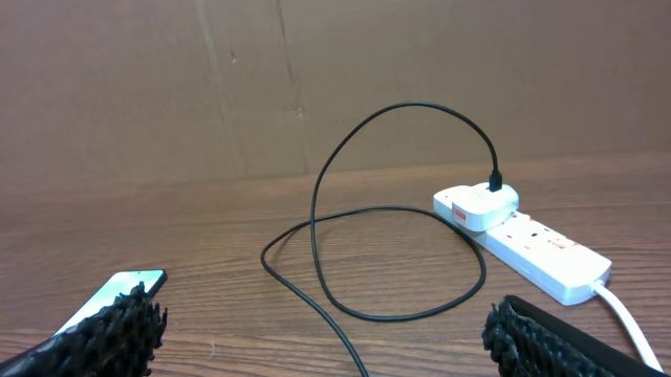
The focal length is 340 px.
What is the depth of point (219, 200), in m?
0.610
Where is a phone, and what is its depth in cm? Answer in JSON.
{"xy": [127, 279], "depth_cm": 42.0}
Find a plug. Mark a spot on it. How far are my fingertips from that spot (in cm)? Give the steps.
Where the fingertips would meet: at (331, 311), depth: about 9.5 cm
Plug: at (483, 207), depth: about 36.9 cm
Ahead = object depth - fingertip depth = 36.9 - 9.5 = 27.4 cm
Right of the fingertips: about 16.5 cm
Down from the fingertips: about -1.2 cm
Distance = sqrt(ahead^2 + right^2 + down^2) = sqrt(27.4^2 + 16.5^2 + (-1.2)^2) = 32.0 cm
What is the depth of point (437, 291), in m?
0.340
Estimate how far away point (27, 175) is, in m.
0.772
